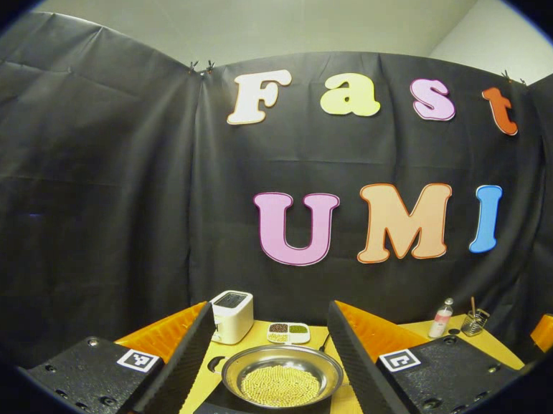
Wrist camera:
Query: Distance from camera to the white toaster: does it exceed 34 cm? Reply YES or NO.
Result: YES.
